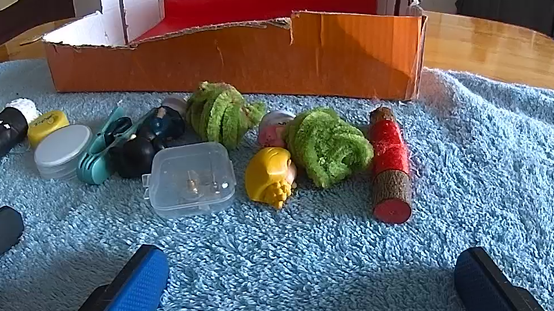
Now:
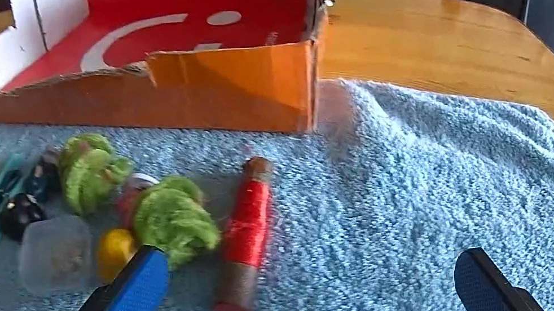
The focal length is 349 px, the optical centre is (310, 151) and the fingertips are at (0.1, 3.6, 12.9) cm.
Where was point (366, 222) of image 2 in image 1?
[478, 157]
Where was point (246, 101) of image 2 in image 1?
[366, 66]
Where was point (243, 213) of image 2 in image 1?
[385, 140]
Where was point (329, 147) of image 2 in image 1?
[432, 110]
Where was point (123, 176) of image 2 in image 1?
[260, 116]
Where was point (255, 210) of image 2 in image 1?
[396, 138]
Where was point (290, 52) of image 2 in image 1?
[407, 23]
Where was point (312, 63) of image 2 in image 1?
[422, 37]
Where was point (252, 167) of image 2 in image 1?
[381, 112]
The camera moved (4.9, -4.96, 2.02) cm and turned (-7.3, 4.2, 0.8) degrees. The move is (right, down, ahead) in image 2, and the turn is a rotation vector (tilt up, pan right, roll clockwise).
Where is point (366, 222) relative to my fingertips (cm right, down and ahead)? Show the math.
Match in image 1: (478, 157)
Lens distortion: large, but it mostly cancels out here
Without the rotation = (478, 157) rotated by (7.3, -4.2, -0.8) degrees = (448, 111)
Shift in y = 111 - 222 = -111 px
Pixels from centre = 111 - 151 = -40 px
Depth = (focal length · move down - pixels from centre · move ahead) / shift = (349 · (-4.96) - (-40) · 2.02) / (-111) = (-1731.04 - (-80.8)) / (-111) = -1650.24 / (-111) = 14.9 cm
Right of the camera = (x - centre x) · depth / focal length = (366 - 310) · 14.9 / 349 = 2.4 cm
Down from the camera = (y - centre y) · depth / focal length = (222 - 151) · 14.9 / 349 = 3.0 cm
Offset = (right, down, depth) - fingertips = (2.4, 3.0, 14.9) - (0.1, 3.6, 12.9) = (2.3, -0.6, 2.0) cm
Between the fingers? no
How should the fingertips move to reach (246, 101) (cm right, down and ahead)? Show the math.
Match in image 1: (366, 66)
Lens distortion: small
Without the rotation = (366, 66) rotated by (7.3, -4.2, -0.8) degrees = (340, 17)
Shift in x = 340 - 246 = 94 px
Pixels from centre = 340 - 310 = 30 px
Depth = (focal length · move right - pixels from centre · move ahead) / shift = (349 · 4.9 - 30 · 2.02) / 94 = (1710.1 - 60.6) / 94 = 1649.5 / 94 = 17.5 cm
Right of the camera = (x - centre x) · depth / focal length = (246 - 310) · 17.5 / 349 = -3.2 cm
Down from the camera = (y - centre y) · depth / focal length = (101 - 151) · 17.5 / 349 = -2.5 cm
Offset = (right, down, depth) - fingertips = (-3.2, -2.5, 17.5) - (0.1, 3.6, 12.9) = (-3.3, -6.1, 4.6) cm
Between the fingers? no
